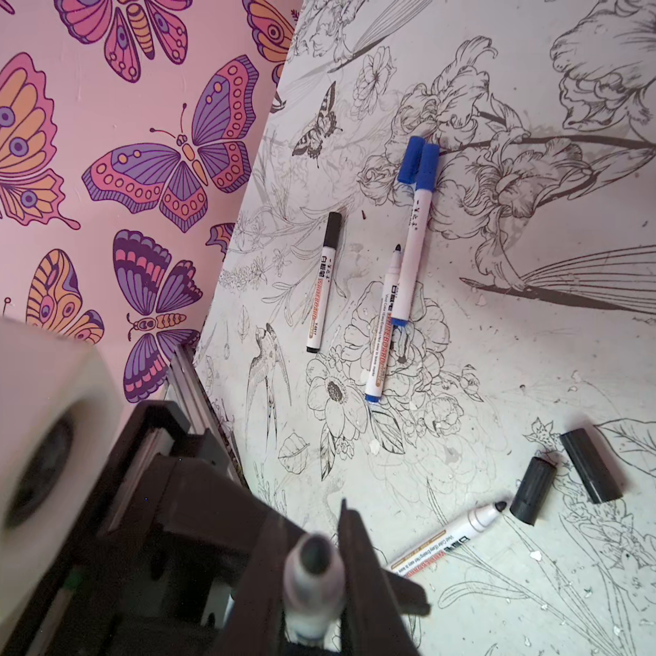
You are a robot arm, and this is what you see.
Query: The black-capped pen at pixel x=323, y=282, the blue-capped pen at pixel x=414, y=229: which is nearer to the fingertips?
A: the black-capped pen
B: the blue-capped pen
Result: B
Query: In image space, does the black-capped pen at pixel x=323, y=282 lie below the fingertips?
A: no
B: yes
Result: A
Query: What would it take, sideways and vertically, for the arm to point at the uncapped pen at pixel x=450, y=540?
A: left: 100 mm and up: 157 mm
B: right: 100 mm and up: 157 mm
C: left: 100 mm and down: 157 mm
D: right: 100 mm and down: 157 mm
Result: D
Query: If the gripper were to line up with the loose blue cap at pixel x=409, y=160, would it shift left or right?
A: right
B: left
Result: A
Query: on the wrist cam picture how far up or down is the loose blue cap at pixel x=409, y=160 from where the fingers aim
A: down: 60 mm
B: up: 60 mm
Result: B
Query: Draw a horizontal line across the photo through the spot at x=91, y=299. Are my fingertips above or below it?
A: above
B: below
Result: B
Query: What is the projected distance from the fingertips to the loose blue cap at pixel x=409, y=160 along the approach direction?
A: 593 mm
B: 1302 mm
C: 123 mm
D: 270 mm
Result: D
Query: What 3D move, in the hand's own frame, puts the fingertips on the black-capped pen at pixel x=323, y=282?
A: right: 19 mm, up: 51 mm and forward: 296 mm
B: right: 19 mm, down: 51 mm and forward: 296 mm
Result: B
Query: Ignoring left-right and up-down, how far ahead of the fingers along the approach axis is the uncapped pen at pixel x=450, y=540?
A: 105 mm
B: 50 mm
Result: A
